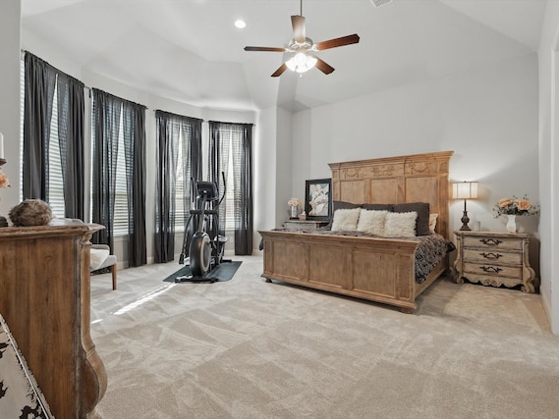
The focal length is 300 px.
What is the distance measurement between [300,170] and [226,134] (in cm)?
184

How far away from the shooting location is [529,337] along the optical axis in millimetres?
2553

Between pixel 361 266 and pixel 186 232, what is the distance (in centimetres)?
308

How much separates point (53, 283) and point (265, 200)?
5.59 meters

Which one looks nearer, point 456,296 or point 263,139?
point 456,296

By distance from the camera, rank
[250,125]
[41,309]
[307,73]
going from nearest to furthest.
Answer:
[41,309], [307,73], [250,125]

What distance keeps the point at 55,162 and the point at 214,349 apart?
3.63 meters

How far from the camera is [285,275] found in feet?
13.5

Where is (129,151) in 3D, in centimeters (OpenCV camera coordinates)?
(-268, -103, 524)

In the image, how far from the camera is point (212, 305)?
3.27 metres

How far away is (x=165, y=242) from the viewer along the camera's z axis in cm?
580

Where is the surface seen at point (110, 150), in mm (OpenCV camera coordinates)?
(-2837, -988, 4917)

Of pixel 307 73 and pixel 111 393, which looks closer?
pixel 111 393

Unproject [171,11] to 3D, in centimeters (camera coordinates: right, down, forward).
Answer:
(-157, -288, 428)

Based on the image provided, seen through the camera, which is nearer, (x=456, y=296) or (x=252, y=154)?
(x=456, y=296)

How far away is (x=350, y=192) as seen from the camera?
19.2ft

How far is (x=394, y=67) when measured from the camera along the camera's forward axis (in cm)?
512

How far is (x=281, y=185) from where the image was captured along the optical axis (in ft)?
21.7

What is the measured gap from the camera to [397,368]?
2.02 meters

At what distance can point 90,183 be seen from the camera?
4.71 meters

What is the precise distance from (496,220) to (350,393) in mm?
4108

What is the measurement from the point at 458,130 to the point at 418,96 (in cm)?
94

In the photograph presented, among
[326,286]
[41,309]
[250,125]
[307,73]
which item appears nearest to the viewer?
[41,309]
